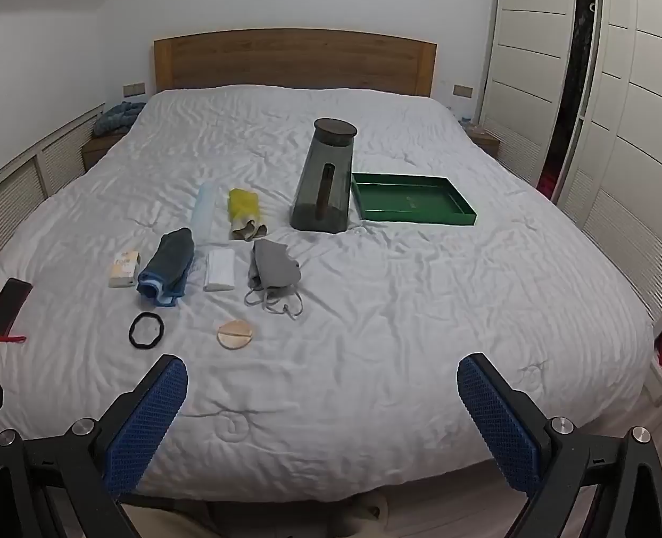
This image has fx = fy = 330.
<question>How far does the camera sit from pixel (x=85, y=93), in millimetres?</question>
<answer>~1363 mm</answer>
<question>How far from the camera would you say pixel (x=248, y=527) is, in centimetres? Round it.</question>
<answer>~57 cm</answer>
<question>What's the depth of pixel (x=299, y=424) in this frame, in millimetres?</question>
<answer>~344 mm</answer>
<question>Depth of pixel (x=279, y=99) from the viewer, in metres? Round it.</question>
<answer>~1.45 m</answer>
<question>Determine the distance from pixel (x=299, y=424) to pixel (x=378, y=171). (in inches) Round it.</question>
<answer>~29 in</answer>
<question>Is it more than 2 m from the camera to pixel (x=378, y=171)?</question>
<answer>No</answer>
